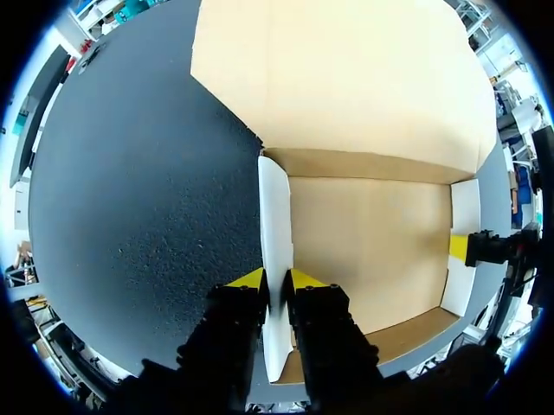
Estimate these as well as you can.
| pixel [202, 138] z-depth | 11.9cm |
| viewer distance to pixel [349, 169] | 10.8cm |
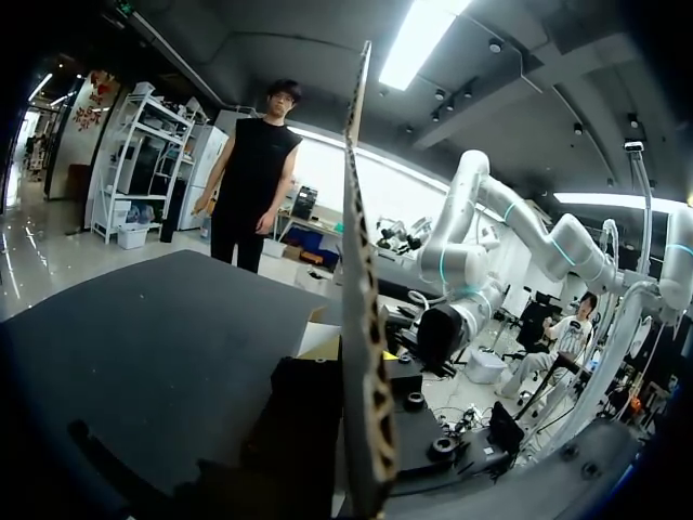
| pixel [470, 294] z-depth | 45.4cm |
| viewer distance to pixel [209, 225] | 323.8cm |
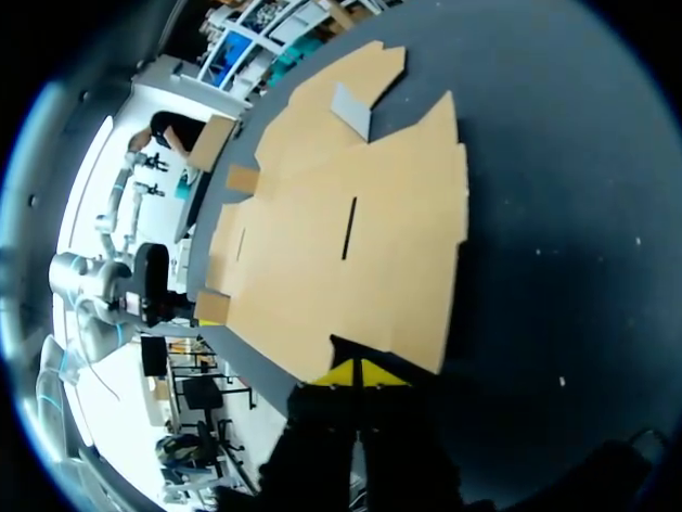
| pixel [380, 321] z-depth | 11.5cm |
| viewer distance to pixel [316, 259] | 16.4cm |
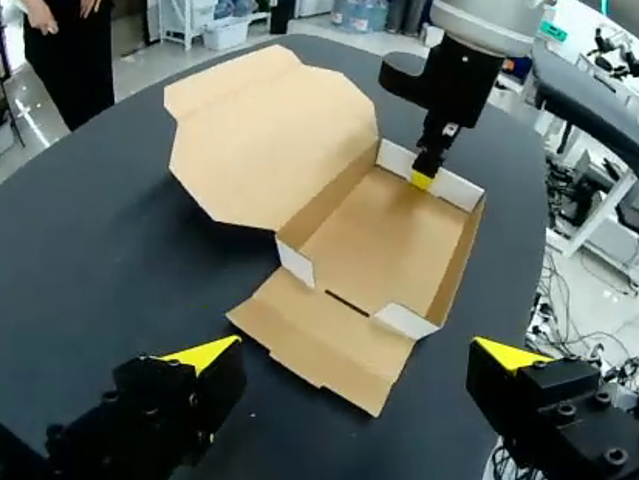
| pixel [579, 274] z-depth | 131.9cm |
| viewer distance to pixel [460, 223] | 35.3cm |
